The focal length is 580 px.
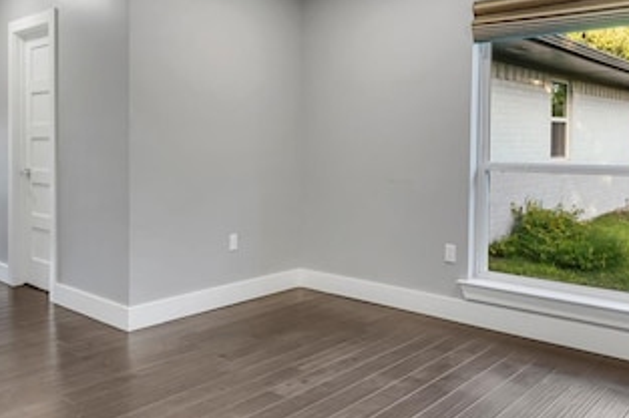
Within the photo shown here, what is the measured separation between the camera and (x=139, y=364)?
129 inches

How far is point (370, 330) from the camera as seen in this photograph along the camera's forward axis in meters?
4.03

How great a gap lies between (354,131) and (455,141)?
0.86m

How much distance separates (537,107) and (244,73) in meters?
2.14

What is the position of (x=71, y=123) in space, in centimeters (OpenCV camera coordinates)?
(-181, -64, 413)

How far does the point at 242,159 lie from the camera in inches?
178

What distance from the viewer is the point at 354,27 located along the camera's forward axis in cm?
460

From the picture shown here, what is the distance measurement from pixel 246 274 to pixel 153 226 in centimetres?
100

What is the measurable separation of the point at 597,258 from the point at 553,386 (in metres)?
1.24

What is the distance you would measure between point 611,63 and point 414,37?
4.21 feet

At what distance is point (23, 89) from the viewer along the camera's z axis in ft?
15.4

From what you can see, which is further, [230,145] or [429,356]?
[230,145]

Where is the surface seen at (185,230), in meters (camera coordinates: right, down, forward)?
(-0.94, 0.14, 4.14)

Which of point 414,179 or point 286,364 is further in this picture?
point 414,179

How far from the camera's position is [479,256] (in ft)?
13.9

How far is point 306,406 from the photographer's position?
9.39 feet

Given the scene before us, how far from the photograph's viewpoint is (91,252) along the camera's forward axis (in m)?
4.07

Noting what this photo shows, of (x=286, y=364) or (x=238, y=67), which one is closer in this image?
(x=286, y=364)

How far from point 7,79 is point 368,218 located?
10.8 feet

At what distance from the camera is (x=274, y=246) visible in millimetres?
4874

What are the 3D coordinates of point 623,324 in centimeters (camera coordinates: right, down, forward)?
(175, 64, 359)
